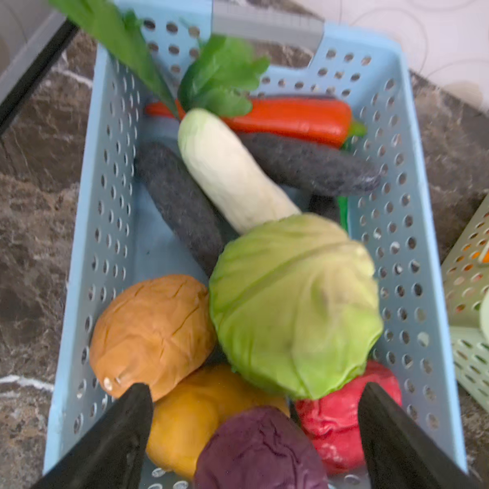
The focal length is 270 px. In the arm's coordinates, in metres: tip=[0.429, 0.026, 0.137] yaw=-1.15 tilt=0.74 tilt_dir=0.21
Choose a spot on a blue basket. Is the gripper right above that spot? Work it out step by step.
Blue basket: pixel (128, 248)
Going straight down, the gripper lands at: (231, 373)
Gap right in the picture ≈ -0.073 m
Gap up in the picture ≈ 0.075 m
Picture right, in the arm's axes = (cos(yaw), sin(yaw)) = (cos(-1.15), sin(-1.15)) = (0.408, -0.913)
Picture up, in the arm's axes = (-sin(yaw), cos(yaw)) = (0.913, 0.408)
Move = gap right × picture right + gap up × picture up = -0.073 × (0.408, -0.913) + 0.075 × (0.913, 0.408) = (0.039, 0.097) m
New position = tip + move = (0.429, 0.026) + (0.039, 0.097) = (0.468, 0.123) m
Distance to move = √(0.039² + 0.097²) = 0.105 m
Lined up (within 0.02 m)? 0.105 ≥ 0.02, so no
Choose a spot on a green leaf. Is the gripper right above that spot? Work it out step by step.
Green leaf: pixel (111, 27)
Going straight down, the gripper lands at: (231, 373)
Gap right in the picture ≈ -0.076 m
Gap up in the picture ≈ 0.180 m
Picture right, in the arm's axes = (cos(yaw), sin(yaw)) = (cos(-1.15), sin(-1.15)) = (0.408, -0.913)
Picture up, in the arm's axes = (-sin(yaw), cos(yaw)) = (0.913, 0.408)
Move = gap right × picture right + gap up × picture up = -0.076 × (0.408, -0.913) + 0.180 × (0.913, 0.408) = (0.133, 0.143) m
New position = tip + move = (0.429, 0.026) + (0.133, 0.143) = (0.562, 0.169) m
Distance to move = √(0.133² + 0.143²) = 0.195 m
Lined up (within 0.02 m)? 0.195 ≥ 0.02, so no
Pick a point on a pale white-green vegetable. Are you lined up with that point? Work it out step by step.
Pale white-green vegetable: pixel (247, 197)
Going straight down, the gripper lands at: (231, 373)
Gap right in the picture ≈ 0.012 m
Gap up in the picture ≈ 0.104 m
Picture right, in the arm's axes = (cos(yaw), sin(yaw)) = (cos(-1.15), sin(-1.15)) = (0.408, -0.913)
Picture up, in the arm's axes = (-sin(yaw), cos(yaw)) = (0.913, 0.408)
Move = gap right × picture right + gap up × picture up = 0.012 × (0.408, -0.913) + 0.104 × (0.913, 0.408) = (0.100, 0.031) m
New position = tip + move = (0.429, 0.026) + (0.100, 0.031) = (0.529, 0.057) m
Distance to move = √(0.100² + 0.031²) = 0.105 m
Lined up (within 0.02 m)? 0.105 ≥ 0.02, so no
